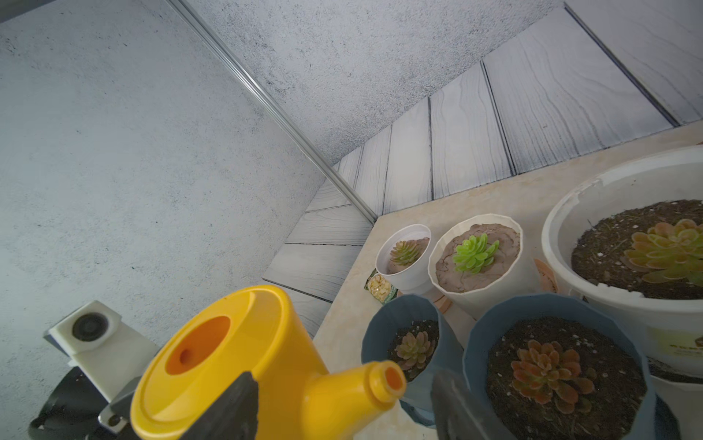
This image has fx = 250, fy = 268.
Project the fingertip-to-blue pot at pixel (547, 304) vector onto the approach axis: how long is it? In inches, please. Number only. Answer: 6
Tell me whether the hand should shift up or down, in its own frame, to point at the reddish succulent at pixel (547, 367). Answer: down
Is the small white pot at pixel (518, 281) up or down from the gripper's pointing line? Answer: down
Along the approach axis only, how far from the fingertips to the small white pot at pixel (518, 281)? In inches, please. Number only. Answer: 7
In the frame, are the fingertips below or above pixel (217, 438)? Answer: above
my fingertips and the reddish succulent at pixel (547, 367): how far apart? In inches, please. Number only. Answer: 9
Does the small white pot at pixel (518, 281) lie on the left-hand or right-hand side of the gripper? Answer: right
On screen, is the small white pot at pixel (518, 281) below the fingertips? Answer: no
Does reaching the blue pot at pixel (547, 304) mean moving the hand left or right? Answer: right
